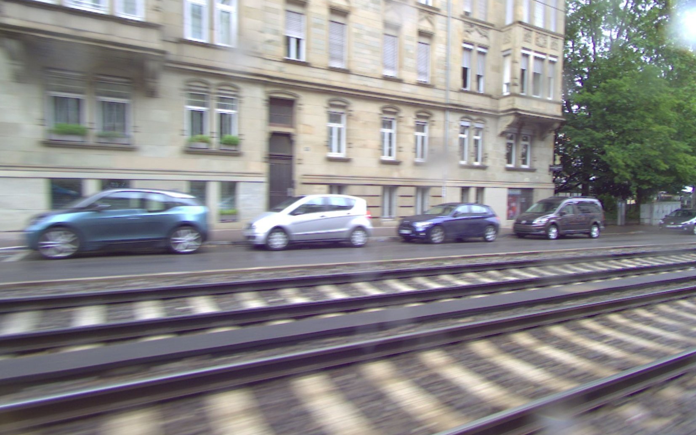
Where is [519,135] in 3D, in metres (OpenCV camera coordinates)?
(10.72, -4.89, 25.42)

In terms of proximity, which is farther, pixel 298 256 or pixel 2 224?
pixel 2 224

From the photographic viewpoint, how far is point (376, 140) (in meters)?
18.3

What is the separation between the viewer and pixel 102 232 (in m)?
9.59

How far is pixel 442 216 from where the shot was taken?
1440cm

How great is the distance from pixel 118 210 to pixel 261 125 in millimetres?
7174

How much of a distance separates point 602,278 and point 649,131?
1836 cm

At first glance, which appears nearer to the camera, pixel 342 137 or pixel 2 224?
pixel 2 224

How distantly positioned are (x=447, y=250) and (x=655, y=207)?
26840 millimetres

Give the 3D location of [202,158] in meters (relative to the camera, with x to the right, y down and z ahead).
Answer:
(-5.17, -2.02, 14.87)

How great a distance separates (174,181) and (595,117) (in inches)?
978

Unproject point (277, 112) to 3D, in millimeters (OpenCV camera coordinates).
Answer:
(-3103, -4439, 18249)

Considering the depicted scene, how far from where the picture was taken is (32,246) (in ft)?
29.5

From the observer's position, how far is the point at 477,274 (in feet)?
27.5

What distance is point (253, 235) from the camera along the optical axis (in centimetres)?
1170

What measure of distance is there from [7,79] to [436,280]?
13.2 m

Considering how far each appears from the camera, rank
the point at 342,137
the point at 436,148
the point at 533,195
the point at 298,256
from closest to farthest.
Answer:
the point at 298,256
the point at 342,137
the point at 436,148
the point at 533,195

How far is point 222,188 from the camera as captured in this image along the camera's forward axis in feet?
52.1

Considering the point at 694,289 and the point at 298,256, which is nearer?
the point at 694,289

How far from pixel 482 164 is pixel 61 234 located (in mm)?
18213

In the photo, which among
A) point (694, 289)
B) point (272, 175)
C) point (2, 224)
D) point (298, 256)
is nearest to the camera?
point (694, 289)

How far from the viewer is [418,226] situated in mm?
14132

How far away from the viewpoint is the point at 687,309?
246 inches
